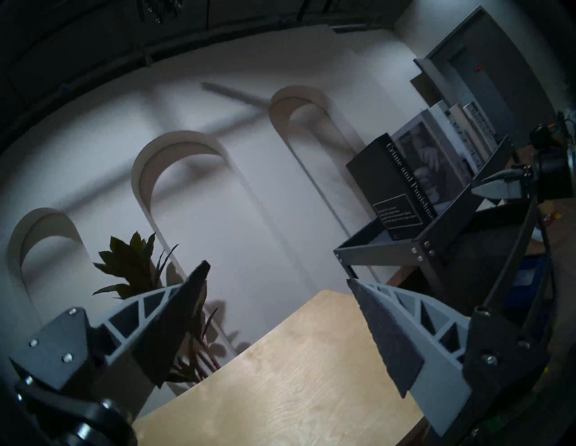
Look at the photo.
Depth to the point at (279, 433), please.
0.31 m
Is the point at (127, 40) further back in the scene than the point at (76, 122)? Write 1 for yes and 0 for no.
1
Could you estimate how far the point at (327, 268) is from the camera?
1.78 m
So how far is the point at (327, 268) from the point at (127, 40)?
4.32 m
